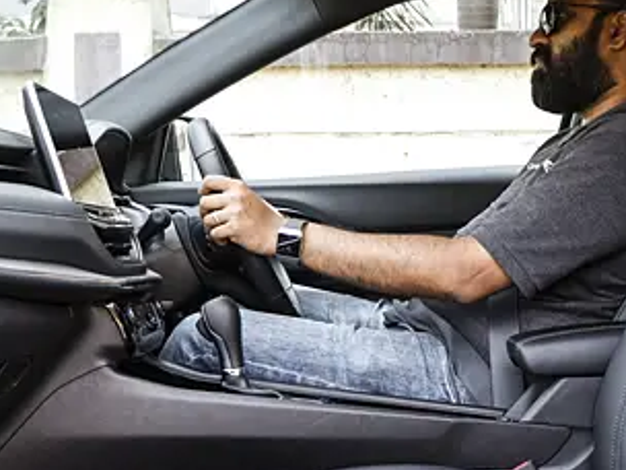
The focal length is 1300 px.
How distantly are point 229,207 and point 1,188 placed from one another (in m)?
0.72

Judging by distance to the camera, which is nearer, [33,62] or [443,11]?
[33,62]

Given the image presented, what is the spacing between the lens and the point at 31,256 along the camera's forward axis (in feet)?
5.14

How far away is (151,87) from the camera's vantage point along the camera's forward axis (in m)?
2.68

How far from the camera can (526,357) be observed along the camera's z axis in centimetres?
210

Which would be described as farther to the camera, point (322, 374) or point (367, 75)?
point (367, 75)

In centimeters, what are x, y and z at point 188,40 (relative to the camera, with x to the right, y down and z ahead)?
(-26, -40, 271)

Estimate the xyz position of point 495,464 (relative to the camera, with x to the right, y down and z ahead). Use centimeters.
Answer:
(30, 37, 209)

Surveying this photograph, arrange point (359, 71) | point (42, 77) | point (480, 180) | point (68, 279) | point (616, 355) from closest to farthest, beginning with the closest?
1. point (68, 279)
2. point (616, 355)
3. point (42, 77)
4. point (480, 180)
5. point (359, 71)

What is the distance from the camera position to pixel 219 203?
226cm

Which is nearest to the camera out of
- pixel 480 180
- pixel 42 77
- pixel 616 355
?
pixel 616 355

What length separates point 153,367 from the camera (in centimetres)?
198

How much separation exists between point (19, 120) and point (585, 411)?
100 cm

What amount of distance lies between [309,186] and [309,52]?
3.18ft

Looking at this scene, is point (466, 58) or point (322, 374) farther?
point (466, 58)

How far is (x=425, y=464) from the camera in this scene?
2.04 m

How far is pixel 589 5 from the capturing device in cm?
252

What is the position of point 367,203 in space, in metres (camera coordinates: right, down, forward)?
(0.14, -0.08, 3.28)

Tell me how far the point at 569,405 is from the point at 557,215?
34cm

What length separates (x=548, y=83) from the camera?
262cm

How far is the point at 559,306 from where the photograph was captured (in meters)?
2.29

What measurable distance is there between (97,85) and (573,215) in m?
1.13

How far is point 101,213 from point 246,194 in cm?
47
